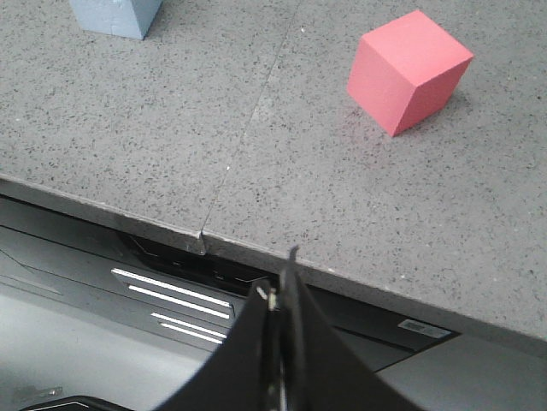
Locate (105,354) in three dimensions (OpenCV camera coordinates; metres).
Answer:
(-0.431, 0.397, 1.062)

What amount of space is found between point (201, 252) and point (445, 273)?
179 millimetres

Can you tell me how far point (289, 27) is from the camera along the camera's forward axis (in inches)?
15.98

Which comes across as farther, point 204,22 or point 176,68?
point 204,22

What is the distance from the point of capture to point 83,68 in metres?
0.371

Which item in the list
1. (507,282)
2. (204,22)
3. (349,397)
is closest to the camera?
(349,397)

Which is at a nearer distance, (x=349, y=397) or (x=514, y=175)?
(x=349, y=397)

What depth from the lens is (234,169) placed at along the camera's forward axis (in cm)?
32.7

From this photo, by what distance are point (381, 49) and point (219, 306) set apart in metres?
0.385

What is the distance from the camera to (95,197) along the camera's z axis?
310mm

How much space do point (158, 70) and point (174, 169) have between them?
0.105 meters

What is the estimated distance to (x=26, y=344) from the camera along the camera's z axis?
106.8cm

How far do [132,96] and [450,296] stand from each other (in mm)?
294

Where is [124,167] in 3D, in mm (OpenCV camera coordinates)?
(-117, -23, 324)

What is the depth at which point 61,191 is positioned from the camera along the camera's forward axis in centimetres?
31.2

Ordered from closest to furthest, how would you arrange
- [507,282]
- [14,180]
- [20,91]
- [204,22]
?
[507,282], [14,180], [20,91], [204,22]

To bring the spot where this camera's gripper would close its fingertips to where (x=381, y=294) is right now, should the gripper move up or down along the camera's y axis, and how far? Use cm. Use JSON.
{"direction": "down", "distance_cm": 3.7}

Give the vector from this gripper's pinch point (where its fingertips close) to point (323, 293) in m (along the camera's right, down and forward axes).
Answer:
(0.041, 0.053, 0.253)

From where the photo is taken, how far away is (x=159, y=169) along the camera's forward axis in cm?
32.4

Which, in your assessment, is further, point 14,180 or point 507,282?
point 14,180

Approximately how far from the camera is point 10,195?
1.118 ft

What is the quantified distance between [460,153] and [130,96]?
27.8 centimetres

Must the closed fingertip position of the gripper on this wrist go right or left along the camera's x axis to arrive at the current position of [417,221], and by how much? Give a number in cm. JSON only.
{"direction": "right", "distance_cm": 10.3}

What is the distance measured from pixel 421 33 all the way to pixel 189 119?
194 millimetres

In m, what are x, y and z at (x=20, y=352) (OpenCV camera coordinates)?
(-0.645, 0.390, 1.059)

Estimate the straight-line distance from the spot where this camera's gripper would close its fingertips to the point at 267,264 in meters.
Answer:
0.195

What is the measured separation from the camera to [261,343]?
0.082 metres
